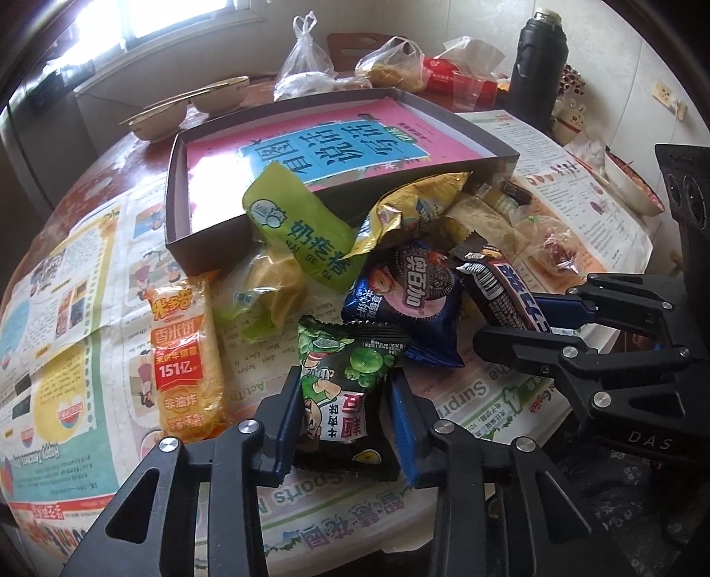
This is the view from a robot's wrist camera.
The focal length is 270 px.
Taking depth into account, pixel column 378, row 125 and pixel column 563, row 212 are 0.245 m apart.
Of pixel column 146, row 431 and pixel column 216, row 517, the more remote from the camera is pixel column 146, row 431.
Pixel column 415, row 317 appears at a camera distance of 0.126 m.
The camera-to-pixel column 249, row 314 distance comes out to 0.132 m.
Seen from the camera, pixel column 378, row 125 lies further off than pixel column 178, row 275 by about 0.117 m.
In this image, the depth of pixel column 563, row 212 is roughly 0.231 m.
